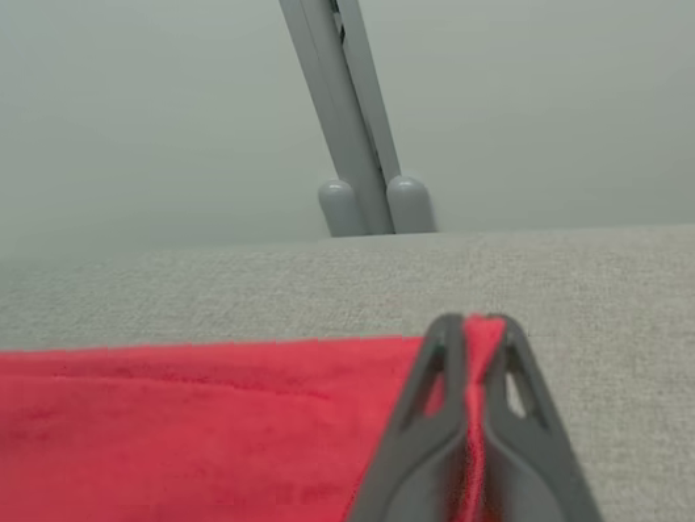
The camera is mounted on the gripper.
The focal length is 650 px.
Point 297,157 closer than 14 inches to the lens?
no
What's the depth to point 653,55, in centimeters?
I'd say 46.7 centimeters.
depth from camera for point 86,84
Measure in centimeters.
Approximately 66.0 centimeters.
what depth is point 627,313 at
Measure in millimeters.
Roughly 223 millimeters from the viewpoint.
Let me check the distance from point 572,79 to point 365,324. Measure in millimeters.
My estimate is 346 millimeters.
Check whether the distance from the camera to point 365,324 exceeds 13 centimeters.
yes
